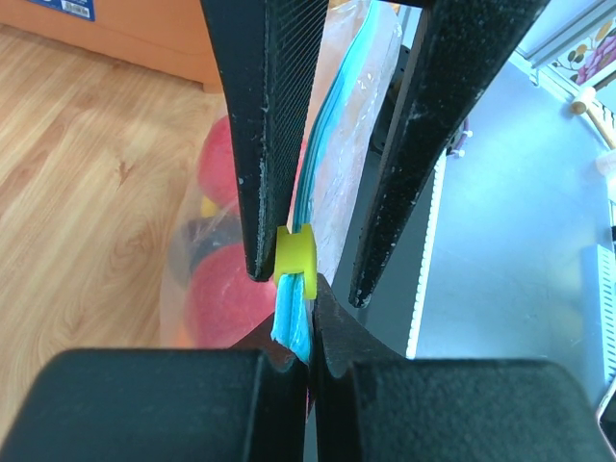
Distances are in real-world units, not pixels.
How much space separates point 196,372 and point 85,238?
0.328m

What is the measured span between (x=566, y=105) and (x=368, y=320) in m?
0.649

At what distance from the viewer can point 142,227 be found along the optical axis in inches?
12.93

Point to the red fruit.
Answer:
[217, 298]

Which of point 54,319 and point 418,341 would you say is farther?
point 418,341

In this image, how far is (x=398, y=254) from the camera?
435mm

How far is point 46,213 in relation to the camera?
0.300 m

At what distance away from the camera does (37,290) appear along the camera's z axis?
0.925 feet

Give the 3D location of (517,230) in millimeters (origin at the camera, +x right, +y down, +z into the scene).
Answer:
(296, -5, 543)

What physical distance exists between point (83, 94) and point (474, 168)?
49.2 cm

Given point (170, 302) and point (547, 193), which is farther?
point (547, 193)

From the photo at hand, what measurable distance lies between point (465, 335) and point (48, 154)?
464mm

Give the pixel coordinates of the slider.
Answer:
(295, 252)

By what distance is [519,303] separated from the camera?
1.642ft

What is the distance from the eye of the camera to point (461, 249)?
483 mm

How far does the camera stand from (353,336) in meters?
0.088

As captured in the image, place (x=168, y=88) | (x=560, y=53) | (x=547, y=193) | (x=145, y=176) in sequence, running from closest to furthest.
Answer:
(x=145, y=176), (x=168, y=88), (x=547, y=193), (x=560, y=53)

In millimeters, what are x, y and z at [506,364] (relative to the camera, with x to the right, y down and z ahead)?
(17, 12, 33)

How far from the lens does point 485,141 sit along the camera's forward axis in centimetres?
57.6
